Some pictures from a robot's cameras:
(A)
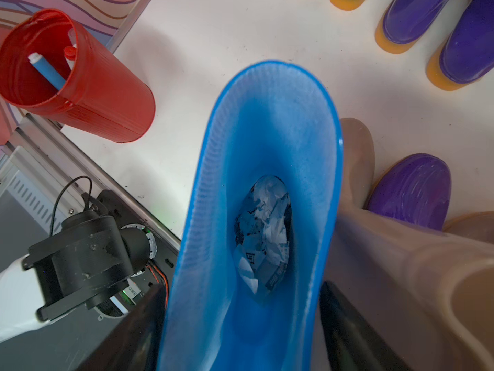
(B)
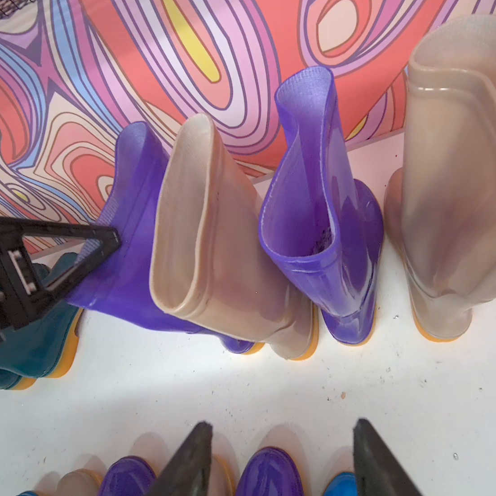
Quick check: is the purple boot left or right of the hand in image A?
right

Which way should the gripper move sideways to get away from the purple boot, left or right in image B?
right

